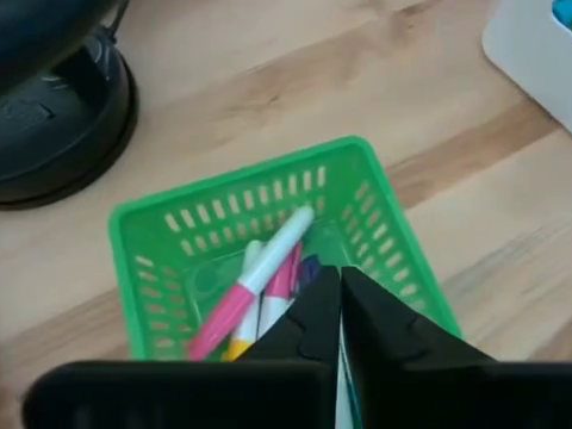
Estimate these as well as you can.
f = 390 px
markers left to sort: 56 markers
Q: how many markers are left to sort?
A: 56 markers
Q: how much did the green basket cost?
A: can't tell from the photo
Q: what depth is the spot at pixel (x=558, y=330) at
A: 19.5 cm.
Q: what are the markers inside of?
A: the markers are in the green basket.
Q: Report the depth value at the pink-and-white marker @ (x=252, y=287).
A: 17.9 cm.
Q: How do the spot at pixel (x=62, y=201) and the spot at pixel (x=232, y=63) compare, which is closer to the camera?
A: The spot at pixel (x=62, y=201).
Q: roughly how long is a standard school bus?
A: about 10 to 14 metres
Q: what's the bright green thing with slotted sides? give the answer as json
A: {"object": "plastic basket"}
